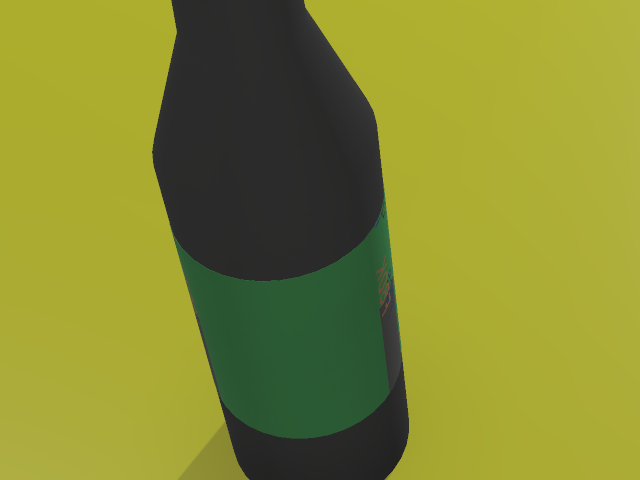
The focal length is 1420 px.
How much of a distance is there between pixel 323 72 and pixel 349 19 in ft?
0.90

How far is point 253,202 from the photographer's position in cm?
35.2

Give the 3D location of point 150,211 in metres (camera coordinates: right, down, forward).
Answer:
(-0.066, -0.011, 0.553)

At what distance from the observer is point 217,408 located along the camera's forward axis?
19.20 inches

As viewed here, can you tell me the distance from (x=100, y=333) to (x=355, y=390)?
13.3cm

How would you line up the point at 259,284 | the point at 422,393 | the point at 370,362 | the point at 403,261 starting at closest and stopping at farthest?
the point at 259,284, the point at 370,362, the point at 422,393, the point at 403,261

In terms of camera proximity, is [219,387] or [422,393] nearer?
[219,387]

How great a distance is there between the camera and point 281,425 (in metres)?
0.42

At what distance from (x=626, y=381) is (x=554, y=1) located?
0.20 metres

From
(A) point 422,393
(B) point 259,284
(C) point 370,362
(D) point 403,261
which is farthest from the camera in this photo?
(D) point 403,261

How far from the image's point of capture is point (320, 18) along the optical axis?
61.8cm

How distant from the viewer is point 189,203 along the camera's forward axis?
360 millimetres

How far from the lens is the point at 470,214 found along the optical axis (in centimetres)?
53.4

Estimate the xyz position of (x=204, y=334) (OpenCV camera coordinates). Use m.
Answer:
(-0.034, 0.028, 0.414)

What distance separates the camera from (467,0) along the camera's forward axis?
61.5 centimetres

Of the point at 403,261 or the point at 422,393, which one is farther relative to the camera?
the point at 403,261

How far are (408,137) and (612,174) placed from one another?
0.268 ft

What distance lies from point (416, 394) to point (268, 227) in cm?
14.6

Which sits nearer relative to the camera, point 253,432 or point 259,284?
point 259,284

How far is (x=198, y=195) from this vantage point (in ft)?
1.17

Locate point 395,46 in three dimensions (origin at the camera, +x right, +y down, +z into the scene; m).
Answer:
(0.032, -0.082, 0.601)

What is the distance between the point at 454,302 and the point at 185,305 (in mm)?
98

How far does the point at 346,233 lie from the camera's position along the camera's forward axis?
1.212 ft
